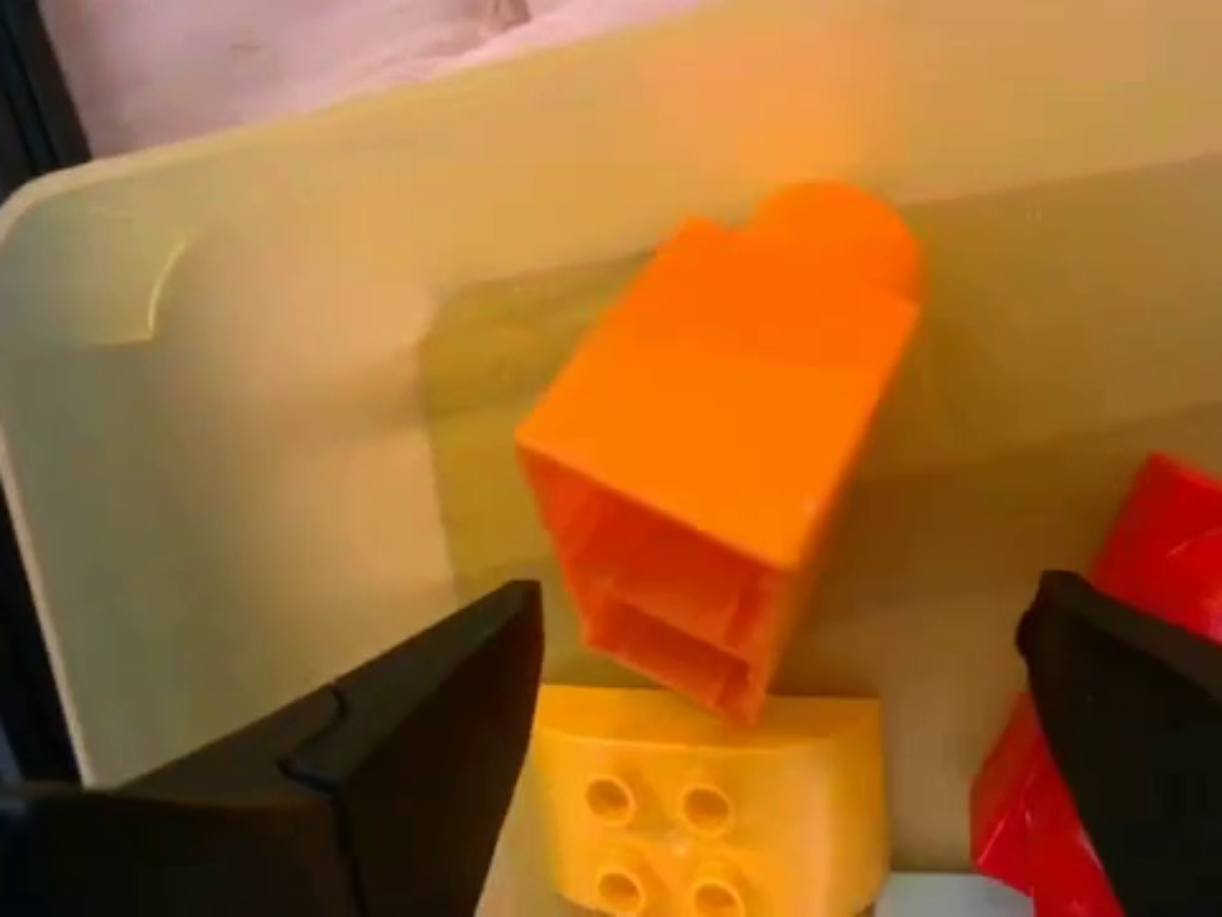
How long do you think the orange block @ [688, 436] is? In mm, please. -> ~69 mm
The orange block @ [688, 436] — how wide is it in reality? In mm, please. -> ~32 mm
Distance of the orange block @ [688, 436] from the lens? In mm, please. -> ~87 mm
